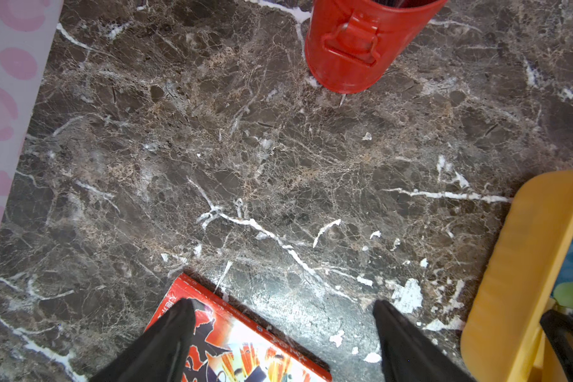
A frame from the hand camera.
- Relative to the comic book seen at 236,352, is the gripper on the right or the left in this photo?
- right
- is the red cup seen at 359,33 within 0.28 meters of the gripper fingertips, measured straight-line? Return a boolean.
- true
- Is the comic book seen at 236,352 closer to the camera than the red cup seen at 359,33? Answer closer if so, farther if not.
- farther
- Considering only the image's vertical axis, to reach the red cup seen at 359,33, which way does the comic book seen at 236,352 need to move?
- up
